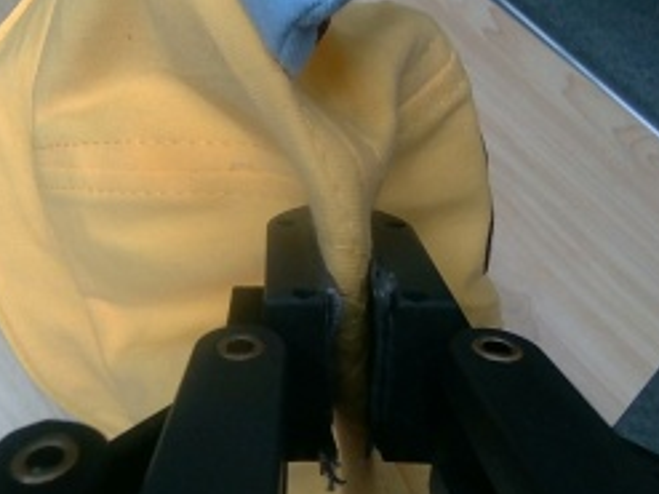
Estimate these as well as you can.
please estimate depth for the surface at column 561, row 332 14.6 inches
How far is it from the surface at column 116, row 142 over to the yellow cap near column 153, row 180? 0.6 inches
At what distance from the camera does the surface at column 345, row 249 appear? 3.6 inches
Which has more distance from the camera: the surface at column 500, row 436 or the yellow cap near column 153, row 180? the yellow cap near column 153, row 180
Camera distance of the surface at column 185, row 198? 5.4 inches
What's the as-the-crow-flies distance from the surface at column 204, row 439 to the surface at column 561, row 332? 13.9 inches
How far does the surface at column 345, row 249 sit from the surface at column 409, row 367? 0.8 inches
